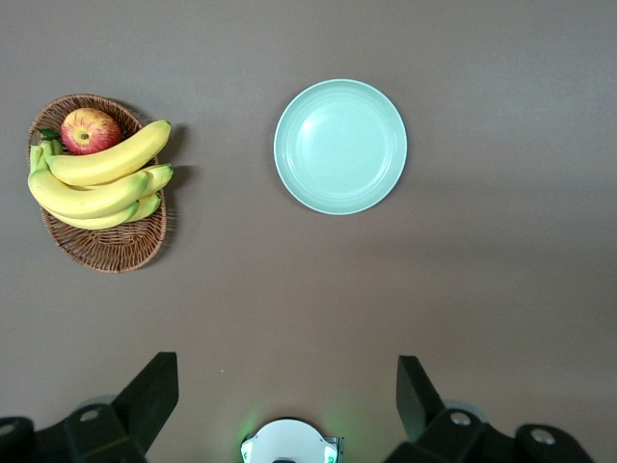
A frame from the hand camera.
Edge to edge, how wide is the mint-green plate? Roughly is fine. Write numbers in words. Twenty centimetres
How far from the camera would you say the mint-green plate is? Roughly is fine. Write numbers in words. Fifty-eight centimetres
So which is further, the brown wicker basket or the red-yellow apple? The brown wicker basket
